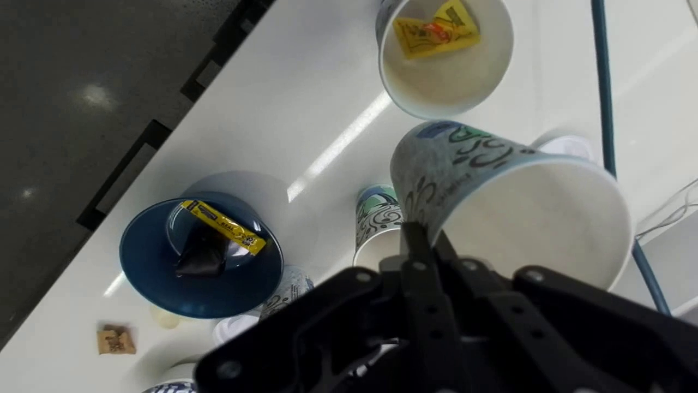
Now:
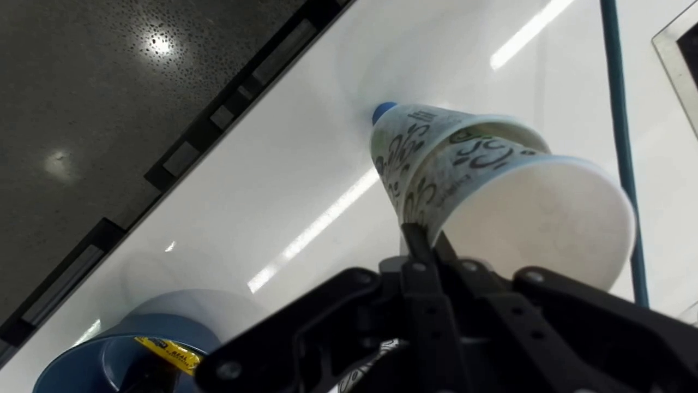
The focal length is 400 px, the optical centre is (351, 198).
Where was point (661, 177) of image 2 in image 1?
[656, 60]
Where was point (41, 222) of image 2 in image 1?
[90, 147]
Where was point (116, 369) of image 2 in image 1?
[178, 234]
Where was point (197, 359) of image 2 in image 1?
[243, 231]
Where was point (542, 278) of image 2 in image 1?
on the gripper
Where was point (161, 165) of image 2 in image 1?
[194, 80]
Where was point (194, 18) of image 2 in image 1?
out of view
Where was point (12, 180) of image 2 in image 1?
[60, 108]
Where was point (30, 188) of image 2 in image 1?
[77, 115]
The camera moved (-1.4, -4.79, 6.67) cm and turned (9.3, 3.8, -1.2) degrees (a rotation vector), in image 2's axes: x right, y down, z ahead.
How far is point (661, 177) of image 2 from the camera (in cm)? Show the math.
In image 1: (656, 60)
Lens distortion: small
Corrected for the turn = (656, 60) rotated by (-9.3, -3.8, 1.2) degrees = (607, 139)
Shift in x = 607 - 661 = -54 px
Pixels from centre = 607 - 351 = 256 px
Depth = (focal length × move right - pixels from centre × move ahead) / shift = (400 × (-1.4) - 256 × 6.67) / (-54) = (-560 - 1707.52) / (-54) = -2267.52 / (-54) = 42.0 cm
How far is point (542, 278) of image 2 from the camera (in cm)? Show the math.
In image 1: it moves with the camera, so can't triangulate
Depth by eye ≈ 11.8 cm
